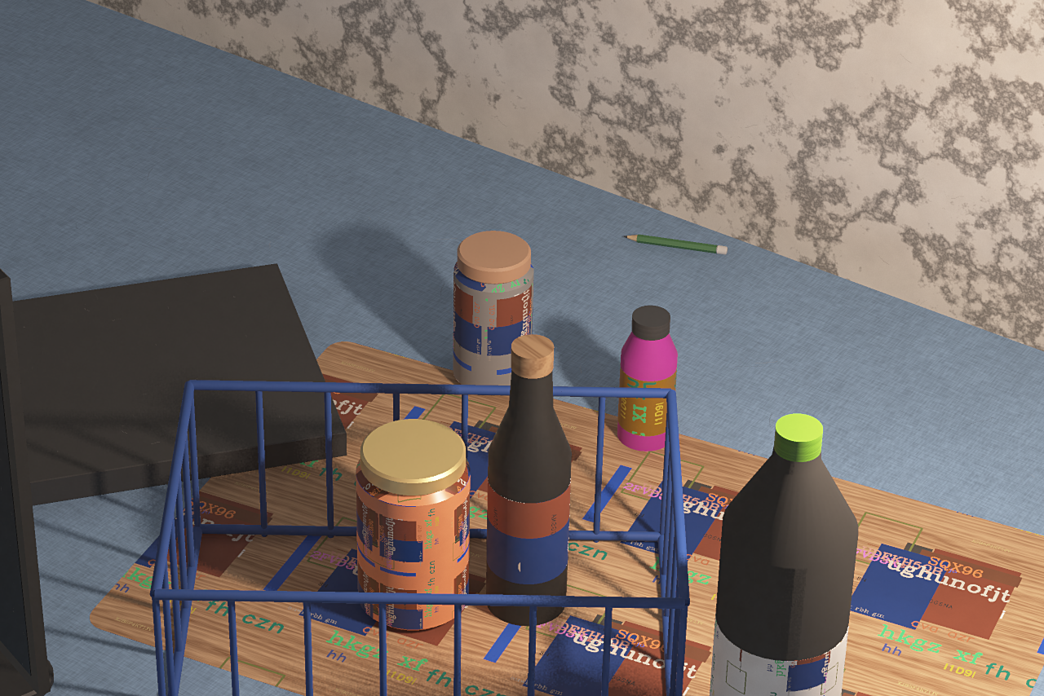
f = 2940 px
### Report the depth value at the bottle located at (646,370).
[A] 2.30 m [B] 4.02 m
[A]

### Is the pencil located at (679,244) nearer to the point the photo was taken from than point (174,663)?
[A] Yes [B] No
[B]

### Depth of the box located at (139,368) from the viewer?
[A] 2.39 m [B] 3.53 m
[A]

